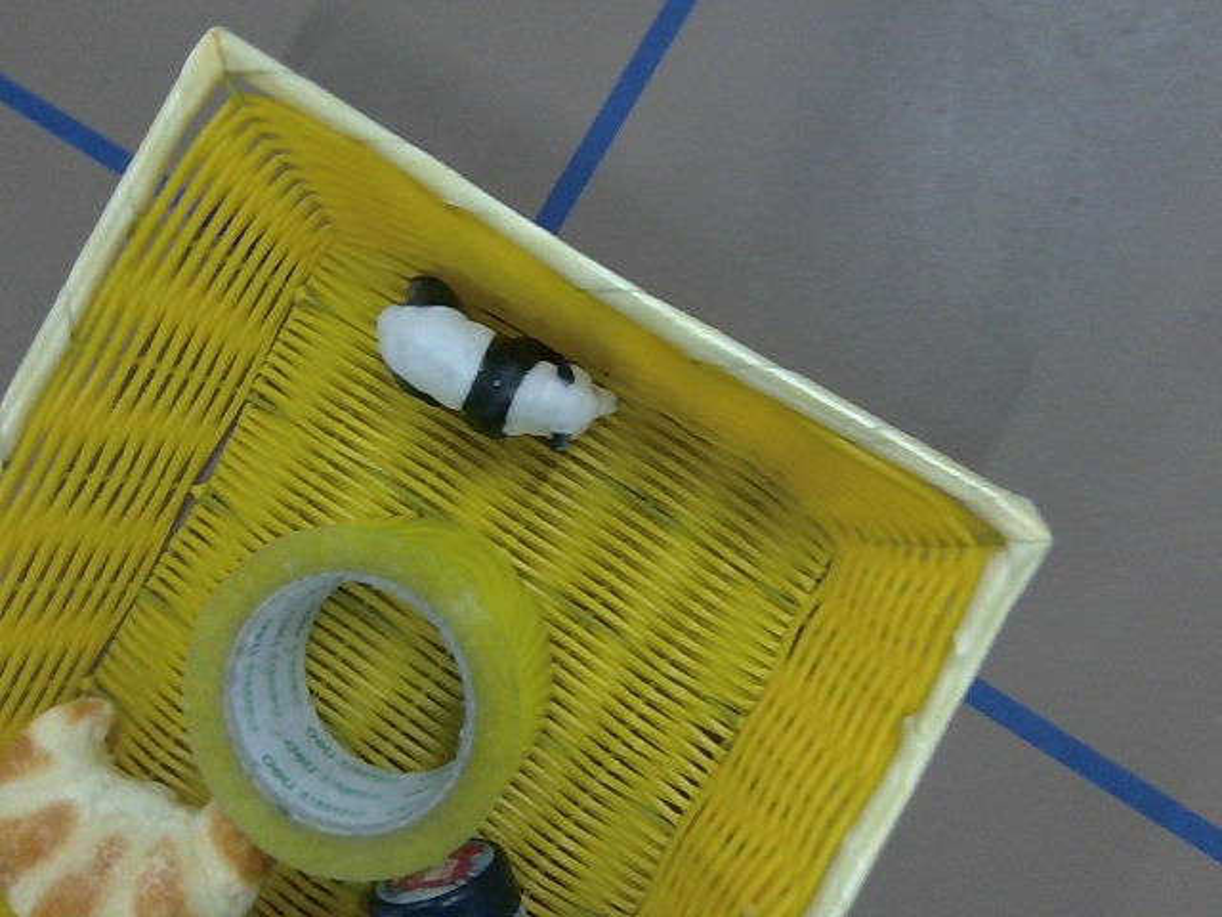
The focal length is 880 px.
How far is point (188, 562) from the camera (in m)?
0.337
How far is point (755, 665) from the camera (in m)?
0.308
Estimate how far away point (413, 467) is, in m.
0.328
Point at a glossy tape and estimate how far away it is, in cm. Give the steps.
Location: (505, 660)
Edge pixels: (185, 721), (548, 683)
Apparent span = √((548 - 185)² + (721 - 683)²) = 365 px
Actual span ≈ 11.9 cm
Distance = focal length × actual span / apparent span = 880 × 11.9 / 365 = 28.7 cm
